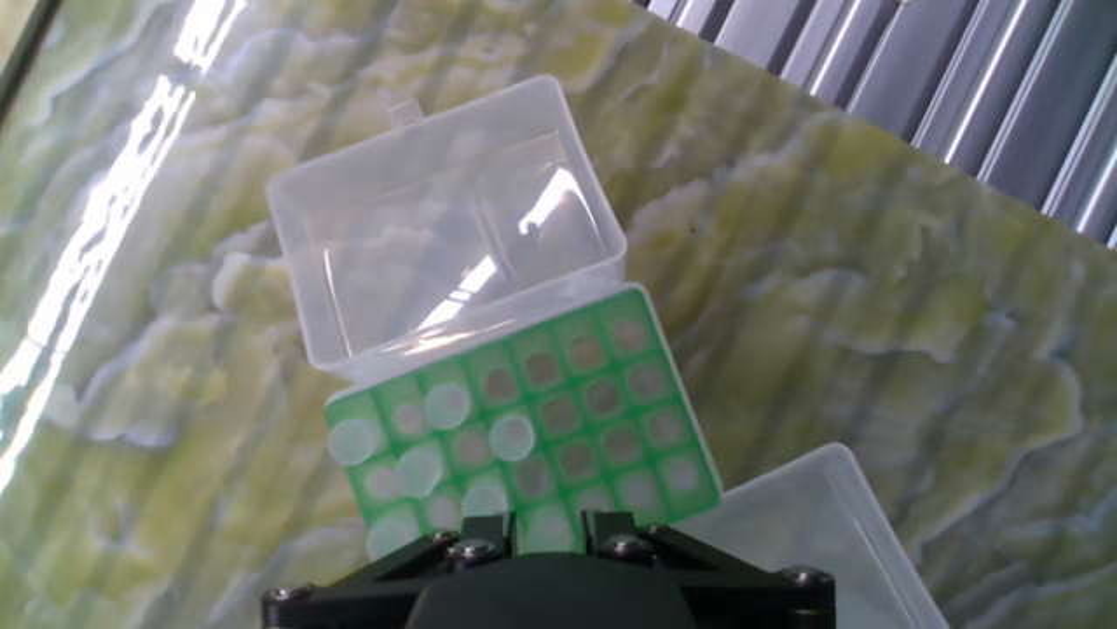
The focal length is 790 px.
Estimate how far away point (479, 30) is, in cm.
41.4
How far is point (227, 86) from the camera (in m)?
0.412
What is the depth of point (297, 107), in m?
0.412
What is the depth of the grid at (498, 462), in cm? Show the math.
Real size ≈ 11.9 cm
Opposite edges: (364, 513), (684, 392)
Apparent size = √((684 - 364)² + (513 - 392)²) = 342 px
Distance = focal length · real size / apparent size = 790 · 11.9 / 342 = 27.5 cm
